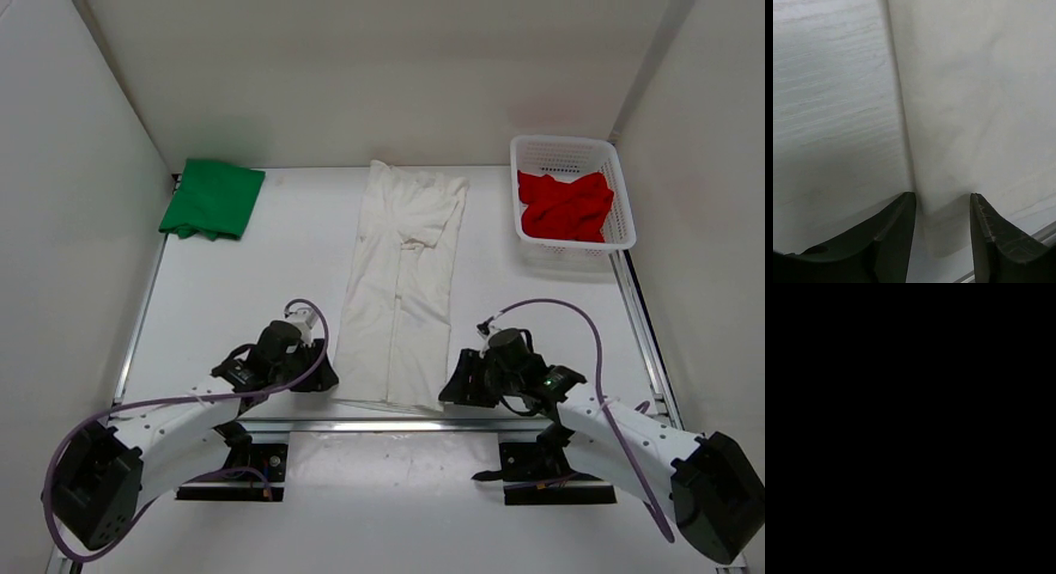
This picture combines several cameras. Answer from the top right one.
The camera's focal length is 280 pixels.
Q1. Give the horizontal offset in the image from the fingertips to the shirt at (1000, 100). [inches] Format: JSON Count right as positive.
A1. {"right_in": 1.3}

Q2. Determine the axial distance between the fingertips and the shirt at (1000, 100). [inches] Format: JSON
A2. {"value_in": 1.8}

